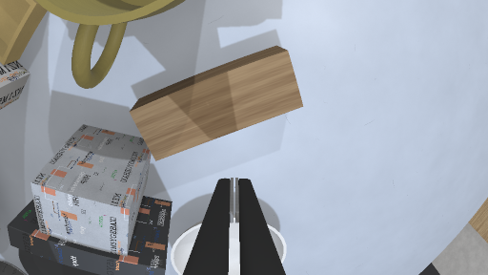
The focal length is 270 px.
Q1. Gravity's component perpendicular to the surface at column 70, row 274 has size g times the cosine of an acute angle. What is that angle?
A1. 0°.

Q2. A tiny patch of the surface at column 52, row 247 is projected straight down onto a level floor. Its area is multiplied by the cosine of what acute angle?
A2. 12°.

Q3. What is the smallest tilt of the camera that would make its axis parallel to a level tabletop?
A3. 63°.

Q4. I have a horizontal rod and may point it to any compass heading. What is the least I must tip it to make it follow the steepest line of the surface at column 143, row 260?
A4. 81°.

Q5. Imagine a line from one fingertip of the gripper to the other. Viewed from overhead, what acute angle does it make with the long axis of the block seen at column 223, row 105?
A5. 20°.

